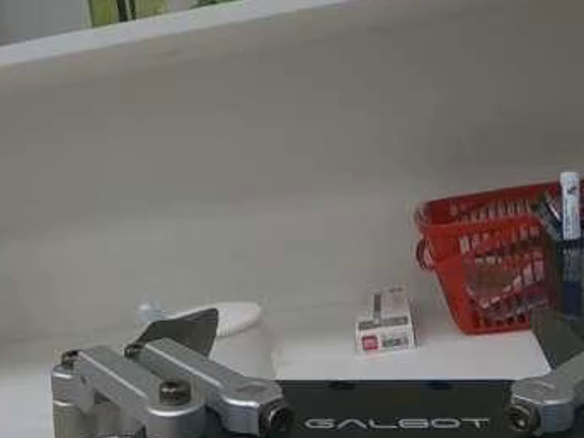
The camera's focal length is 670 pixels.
Need depth of the spot at pixel (x=89, y=239) from the camera.
Approximately 898mm.
Any idea how far the spot at pixel (x=293, y=215) is from the spot at pixel (x=89, y=239)?
Approximately 274mm.
Depth to the spot at pixel (x=545, y=77), please.
Approximately 744mm.
the depth at the spot at pixel (x=79, y=82)?
Approximately 845mm.
From the camera, how far is the spot at pixel (x=29, y=387)?
Approximately 745mm.
What depth would a depth sensor at the camera report for the spot at pixel (x=302, y=236)?
Approximately 836mm.
is the spot at pixel (x=411, y=51) closer than 1000mm to the camera
Yes.
2000mm — is the spot at pixel (x=293, y=215) closer than that to the camera?
Yes.
